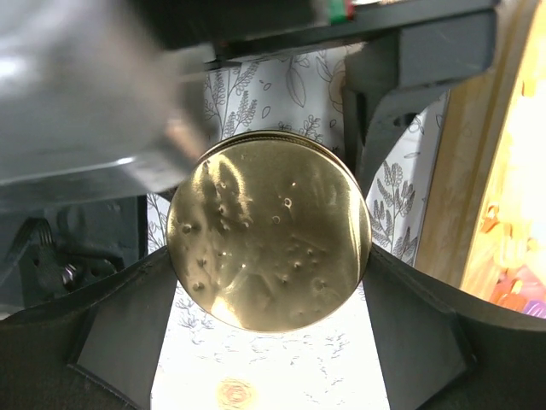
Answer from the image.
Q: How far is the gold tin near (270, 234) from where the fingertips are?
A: Something like 23 mm.
